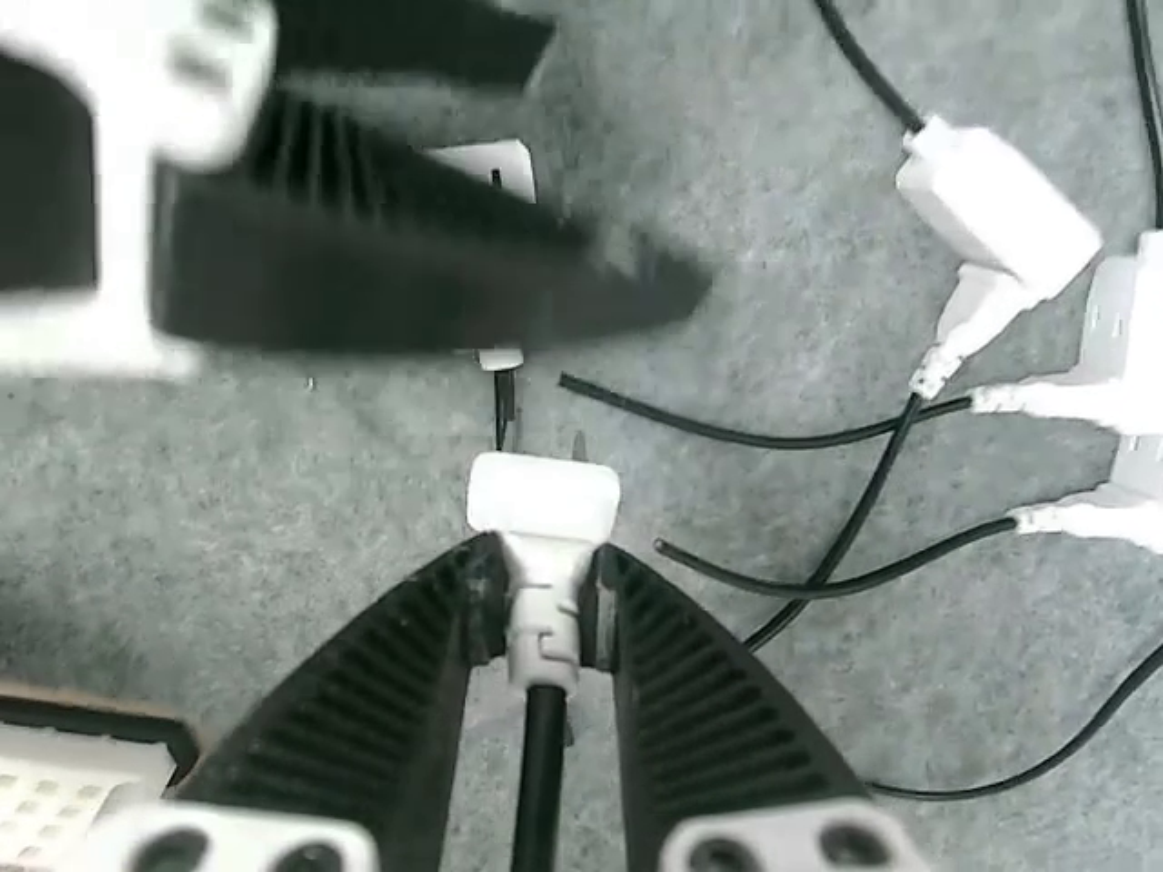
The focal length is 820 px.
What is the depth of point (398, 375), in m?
0.230
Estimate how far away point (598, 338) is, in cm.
10.1
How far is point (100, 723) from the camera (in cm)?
24.4
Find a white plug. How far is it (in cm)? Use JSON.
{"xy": [551, 509], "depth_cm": 13.2}
